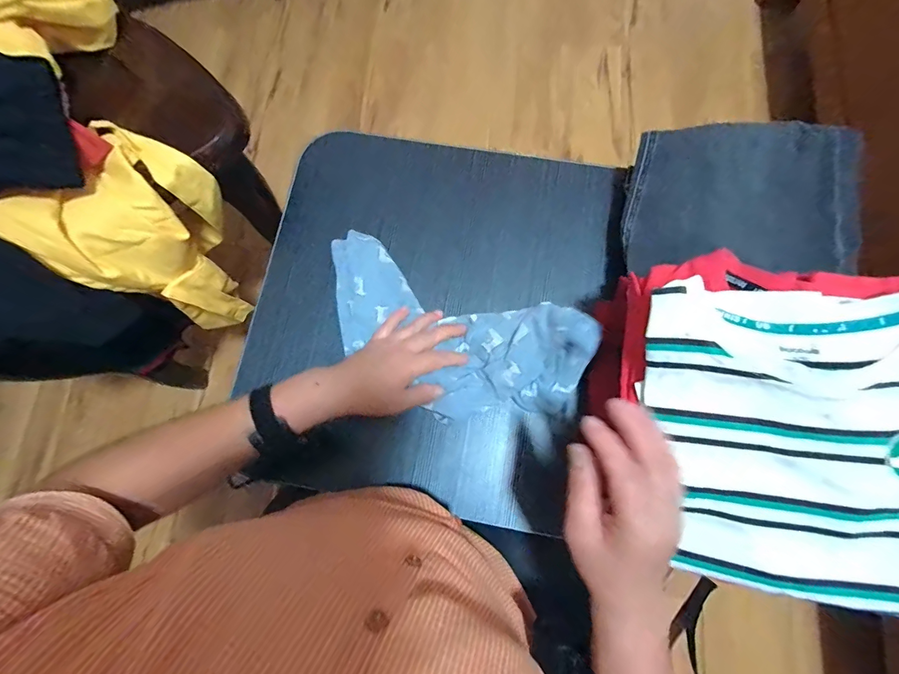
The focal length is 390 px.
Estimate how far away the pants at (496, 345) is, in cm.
46.1
